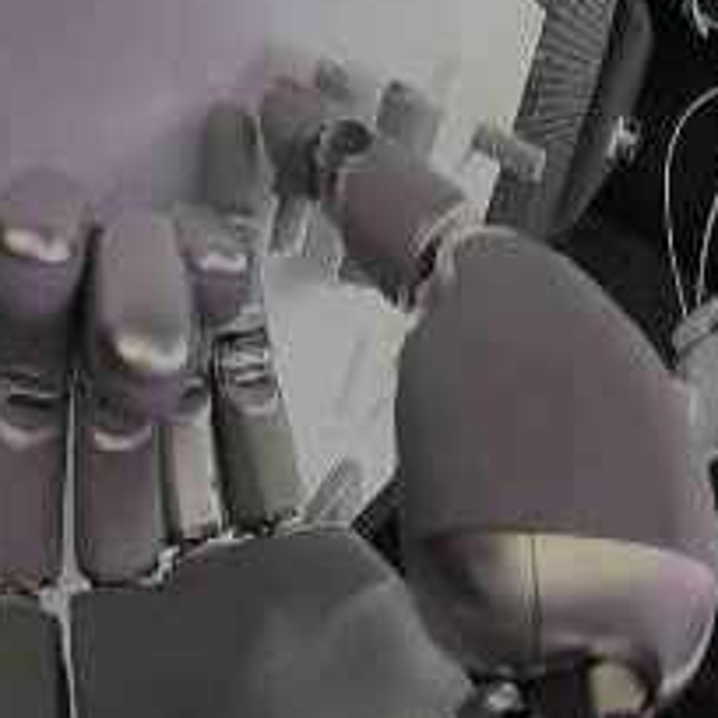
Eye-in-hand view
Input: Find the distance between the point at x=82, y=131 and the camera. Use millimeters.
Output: 88
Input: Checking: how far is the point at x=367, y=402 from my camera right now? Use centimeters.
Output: 31.8
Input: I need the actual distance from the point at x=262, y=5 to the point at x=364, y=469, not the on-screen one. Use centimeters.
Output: 31.4
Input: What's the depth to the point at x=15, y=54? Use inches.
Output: 2.7
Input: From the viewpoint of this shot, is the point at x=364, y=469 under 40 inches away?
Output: yes
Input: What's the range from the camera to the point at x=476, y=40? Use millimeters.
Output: 224
